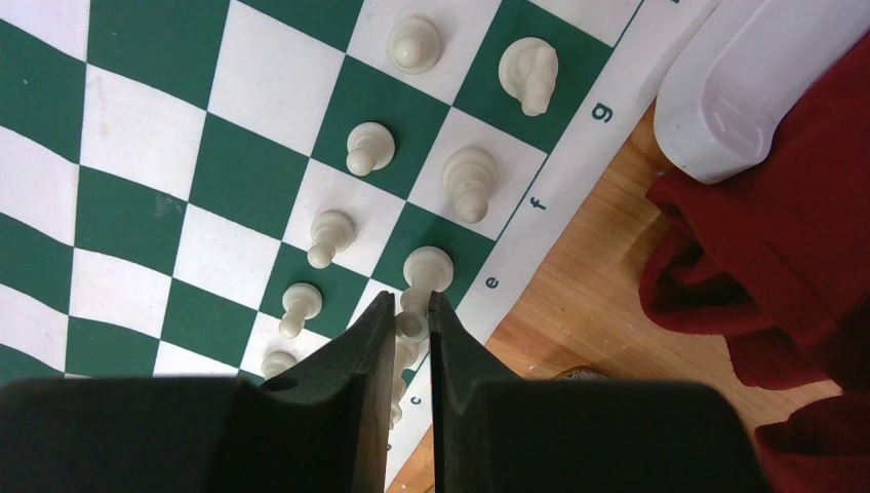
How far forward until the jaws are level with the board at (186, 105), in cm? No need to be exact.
5 cm
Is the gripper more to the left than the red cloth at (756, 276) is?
Yep
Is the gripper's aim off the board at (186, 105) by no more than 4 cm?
Nope
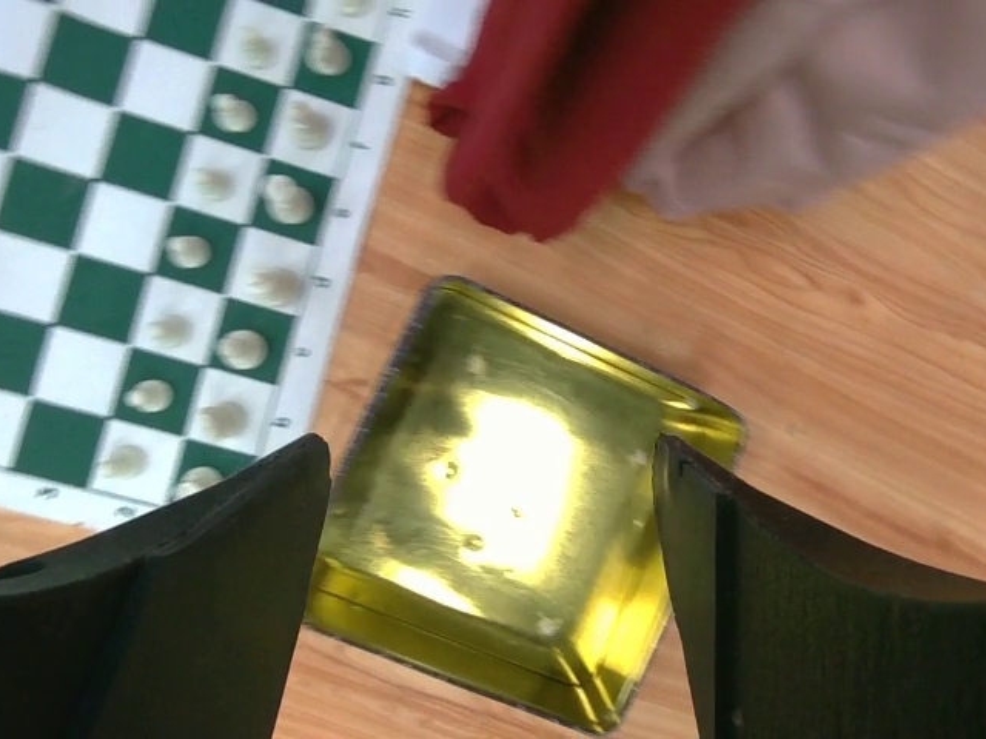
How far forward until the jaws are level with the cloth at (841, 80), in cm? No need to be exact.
9 cm
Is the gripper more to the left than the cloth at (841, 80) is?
Yep
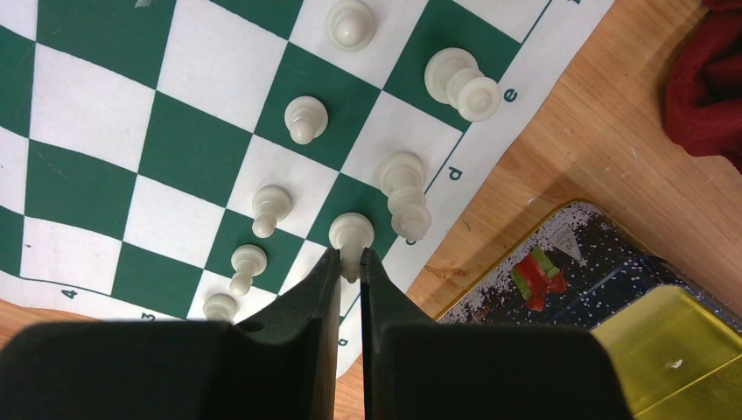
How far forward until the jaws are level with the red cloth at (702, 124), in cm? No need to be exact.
2 cm
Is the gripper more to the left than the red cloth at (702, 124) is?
Yep
